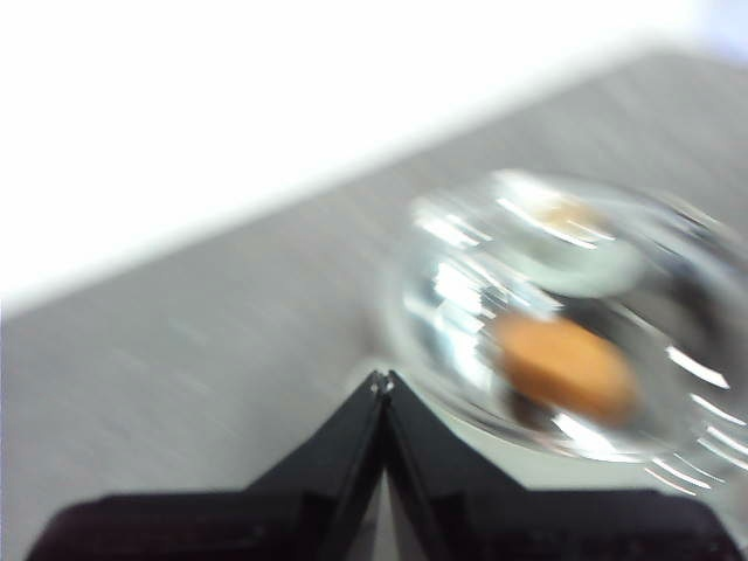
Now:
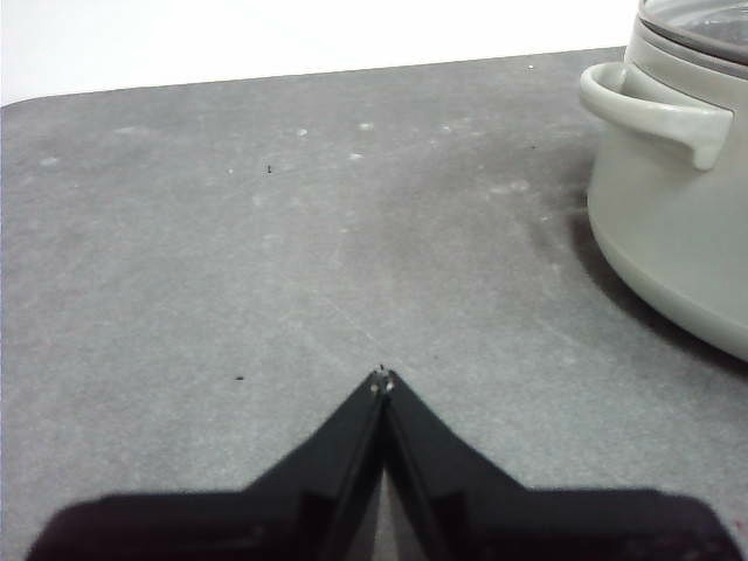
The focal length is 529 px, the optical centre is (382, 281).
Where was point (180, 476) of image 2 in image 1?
out of view
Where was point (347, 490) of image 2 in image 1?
on the gripper
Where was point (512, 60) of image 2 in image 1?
[290, 199]
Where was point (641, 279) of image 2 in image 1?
hidden
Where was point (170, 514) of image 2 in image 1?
on the gripper
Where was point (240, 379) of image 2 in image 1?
out of view
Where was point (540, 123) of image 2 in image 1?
[331, 286]
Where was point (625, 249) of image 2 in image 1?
hidden
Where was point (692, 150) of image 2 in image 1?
hidden
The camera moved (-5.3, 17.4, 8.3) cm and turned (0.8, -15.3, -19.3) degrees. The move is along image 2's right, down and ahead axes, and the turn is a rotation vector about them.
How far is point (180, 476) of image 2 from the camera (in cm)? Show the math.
Match in image 1: out of view, so can't triangulate
Depth by eye ~ 22.4 cm
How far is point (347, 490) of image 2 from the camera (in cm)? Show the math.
Match in image 1: it moves with the camera, so can't triangulate
Depth by eye ~ 8.0 cm
